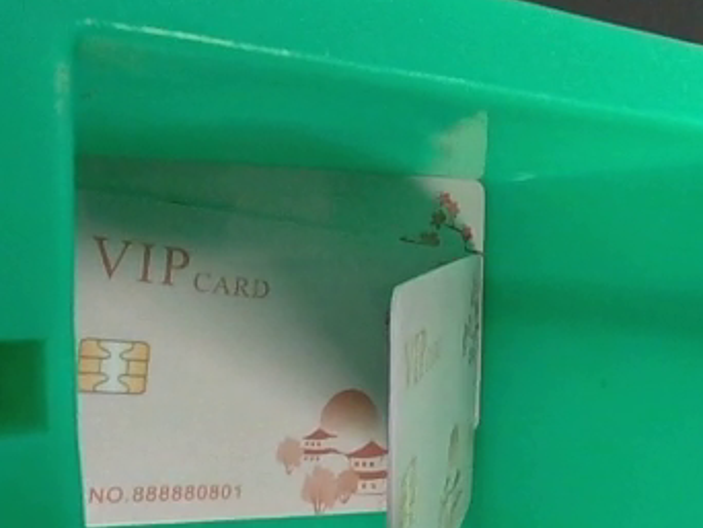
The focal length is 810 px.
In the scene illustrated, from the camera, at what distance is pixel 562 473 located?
0.151 m

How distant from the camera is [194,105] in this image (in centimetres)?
8.8

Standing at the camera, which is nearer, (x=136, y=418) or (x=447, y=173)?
(x=136, y=418)

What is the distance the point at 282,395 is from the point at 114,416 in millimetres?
30

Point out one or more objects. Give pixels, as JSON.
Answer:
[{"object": "credit card", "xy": [436, 407]}]

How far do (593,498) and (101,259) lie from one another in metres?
0.096

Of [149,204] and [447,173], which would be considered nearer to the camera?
[149,204]

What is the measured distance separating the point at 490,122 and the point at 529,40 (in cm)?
1.6

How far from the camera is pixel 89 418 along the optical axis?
0.129 m

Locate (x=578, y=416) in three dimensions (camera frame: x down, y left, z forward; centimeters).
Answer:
(2.8, -4.3, 14.8)

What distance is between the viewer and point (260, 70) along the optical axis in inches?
2.74

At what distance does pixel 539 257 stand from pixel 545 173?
17mm

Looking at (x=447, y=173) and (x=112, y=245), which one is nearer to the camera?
(x=112, y=245)

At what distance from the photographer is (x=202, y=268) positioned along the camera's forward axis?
0.454 ft

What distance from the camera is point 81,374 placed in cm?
12.8

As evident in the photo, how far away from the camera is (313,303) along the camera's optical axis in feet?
0.489

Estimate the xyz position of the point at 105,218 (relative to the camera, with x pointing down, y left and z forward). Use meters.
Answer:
(-0.007, 0.039, 0.130)

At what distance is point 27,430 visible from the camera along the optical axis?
0.057 m
